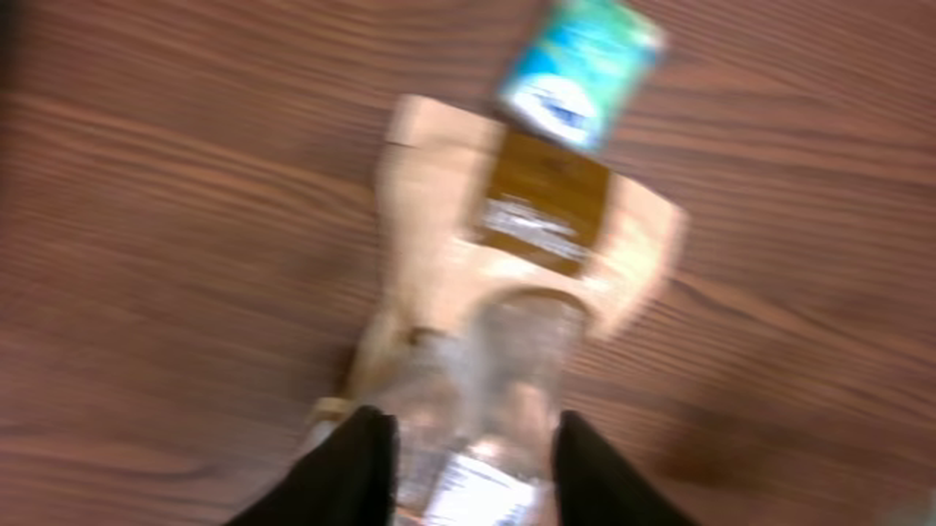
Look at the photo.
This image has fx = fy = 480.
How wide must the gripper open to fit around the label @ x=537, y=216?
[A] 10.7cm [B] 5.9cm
[B]
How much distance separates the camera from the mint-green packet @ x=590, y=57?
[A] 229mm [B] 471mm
[A]
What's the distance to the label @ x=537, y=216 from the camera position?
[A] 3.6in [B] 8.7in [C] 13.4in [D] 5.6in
[B]
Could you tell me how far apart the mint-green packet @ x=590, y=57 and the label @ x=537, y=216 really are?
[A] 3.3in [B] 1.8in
[A]
